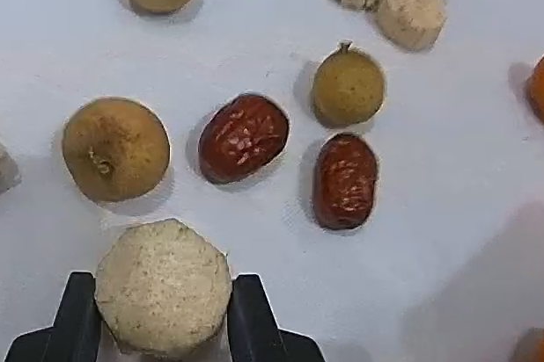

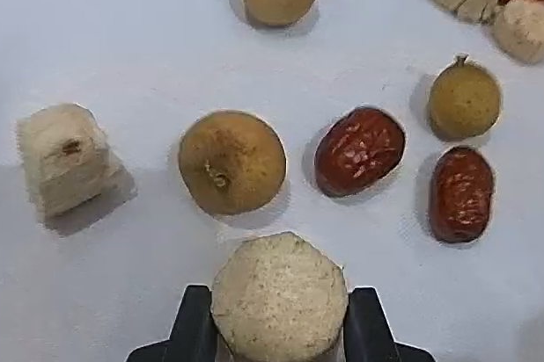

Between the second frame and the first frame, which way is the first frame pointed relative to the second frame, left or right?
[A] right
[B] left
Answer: [A] right
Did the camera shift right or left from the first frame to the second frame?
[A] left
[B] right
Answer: [A] left
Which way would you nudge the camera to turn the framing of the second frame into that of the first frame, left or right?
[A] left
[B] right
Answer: [B] right
